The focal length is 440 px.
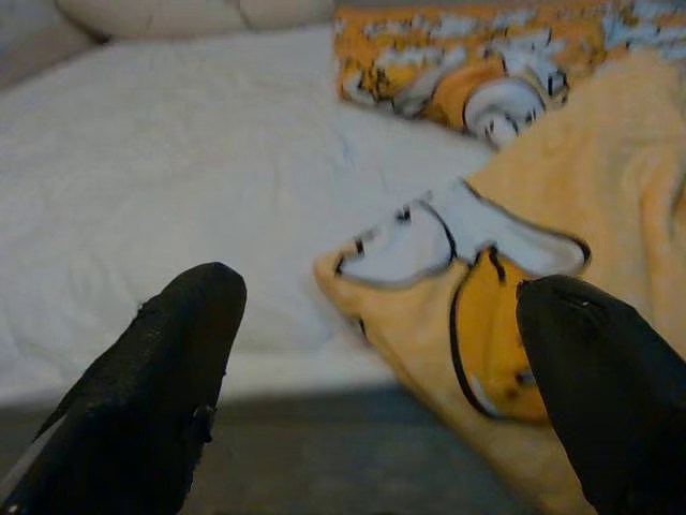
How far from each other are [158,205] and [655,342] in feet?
1.775

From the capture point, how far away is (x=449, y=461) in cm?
39.8

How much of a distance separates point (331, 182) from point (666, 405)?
49.1 centimetres

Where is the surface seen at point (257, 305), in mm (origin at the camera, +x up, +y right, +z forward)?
(-39, -78, 394)

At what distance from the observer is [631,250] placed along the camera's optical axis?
0.342m

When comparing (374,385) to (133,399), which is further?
(374,385)

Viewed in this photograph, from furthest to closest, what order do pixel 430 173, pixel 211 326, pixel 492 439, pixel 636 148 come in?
pixel 430 173
pixel 636 148
pixel 492 439
pixel 211 326

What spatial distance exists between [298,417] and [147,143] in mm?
515

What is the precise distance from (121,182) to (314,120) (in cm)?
29.7

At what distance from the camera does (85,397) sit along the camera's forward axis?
59mm

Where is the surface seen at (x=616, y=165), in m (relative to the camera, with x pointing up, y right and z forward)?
(0.092, 0.260, 0.415)

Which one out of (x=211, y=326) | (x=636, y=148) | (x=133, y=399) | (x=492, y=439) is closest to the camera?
(x=133, y=399)

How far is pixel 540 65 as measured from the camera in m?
0.580

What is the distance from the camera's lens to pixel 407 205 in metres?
0.440

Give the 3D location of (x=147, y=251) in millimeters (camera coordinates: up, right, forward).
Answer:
(11, -207, 459)

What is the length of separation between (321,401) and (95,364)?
29.8cm

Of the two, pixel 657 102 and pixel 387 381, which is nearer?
pixel 387 381

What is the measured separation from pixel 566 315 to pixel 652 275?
316mm

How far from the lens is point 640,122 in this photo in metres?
0.452

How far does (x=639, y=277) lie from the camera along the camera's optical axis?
12.95 inches

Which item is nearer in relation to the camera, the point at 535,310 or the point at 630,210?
the point at 535,310

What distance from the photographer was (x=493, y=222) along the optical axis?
417mm

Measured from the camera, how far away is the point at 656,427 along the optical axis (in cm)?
6.1
